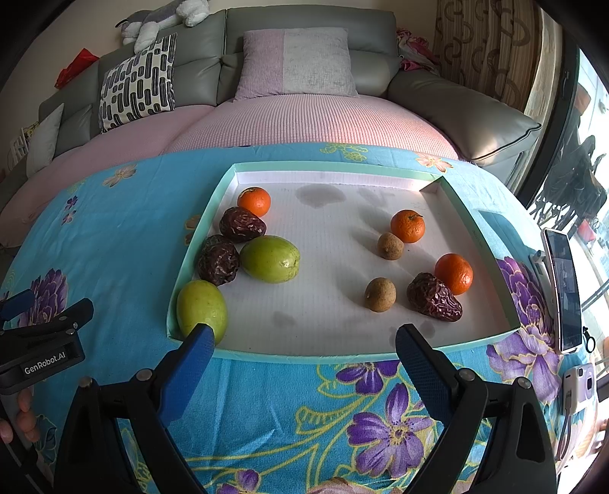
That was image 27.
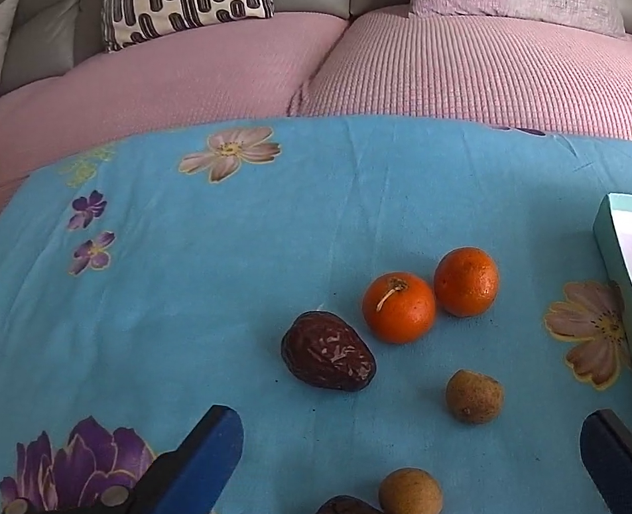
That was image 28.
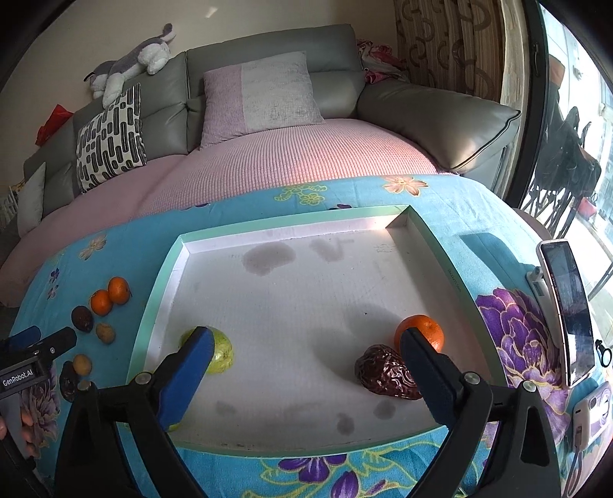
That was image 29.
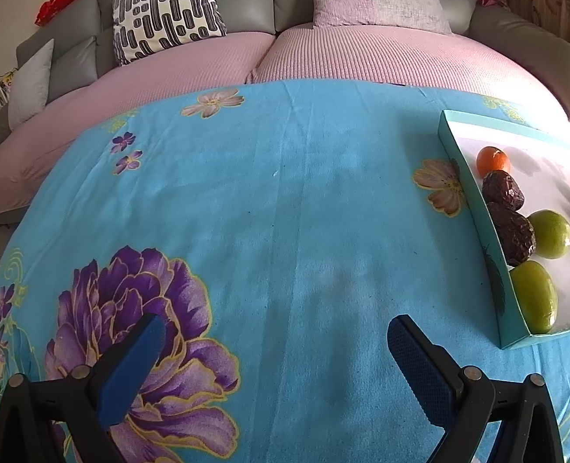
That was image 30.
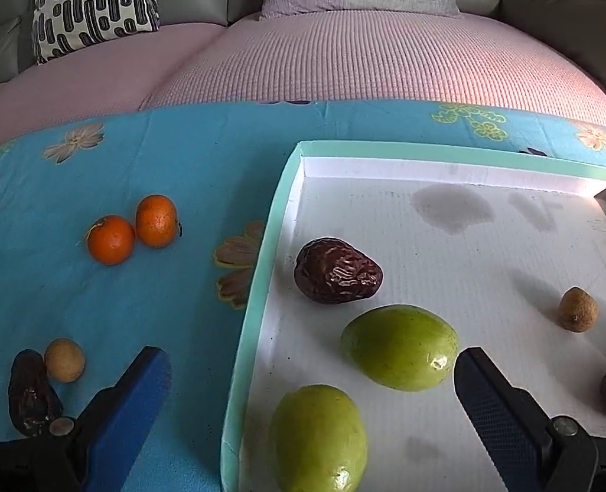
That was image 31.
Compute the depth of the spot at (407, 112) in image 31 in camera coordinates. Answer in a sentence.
I'd estimate 32.8 cm.

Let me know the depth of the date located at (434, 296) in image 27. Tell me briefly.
About 16.0 cm from the camera.

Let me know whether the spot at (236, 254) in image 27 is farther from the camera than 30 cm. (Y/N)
N

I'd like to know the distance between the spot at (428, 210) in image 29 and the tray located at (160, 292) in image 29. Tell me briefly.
Somewhere around 35.5 cm.

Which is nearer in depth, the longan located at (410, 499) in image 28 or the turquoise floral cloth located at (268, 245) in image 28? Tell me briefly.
Closer: the longan

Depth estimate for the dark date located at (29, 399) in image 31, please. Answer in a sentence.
It's about 13.4 cm away.

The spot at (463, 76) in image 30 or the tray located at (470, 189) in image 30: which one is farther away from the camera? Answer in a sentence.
I'd go with the spot at (463, 76) in image 30.

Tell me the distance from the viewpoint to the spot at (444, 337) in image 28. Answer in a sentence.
The depth is 19.5 cm.

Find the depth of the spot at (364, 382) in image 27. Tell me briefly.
Approximately 14.8 cm.

